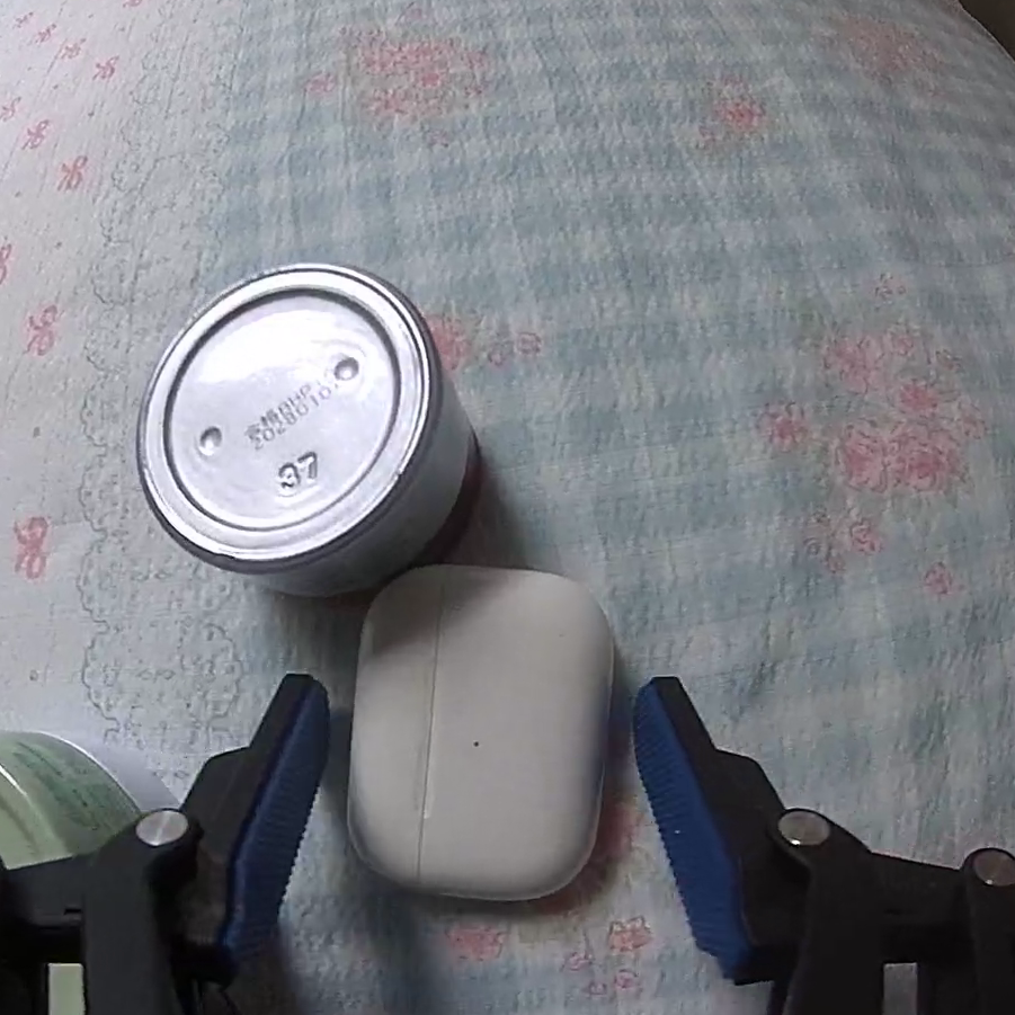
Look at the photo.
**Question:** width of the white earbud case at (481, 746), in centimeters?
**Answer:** ~4.3 cm

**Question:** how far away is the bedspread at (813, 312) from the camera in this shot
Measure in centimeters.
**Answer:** ~13.6 cm

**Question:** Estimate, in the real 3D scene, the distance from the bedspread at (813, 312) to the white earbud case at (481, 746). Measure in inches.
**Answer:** ~4.5 in

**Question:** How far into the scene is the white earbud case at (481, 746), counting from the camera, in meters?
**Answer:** ~0.107 m

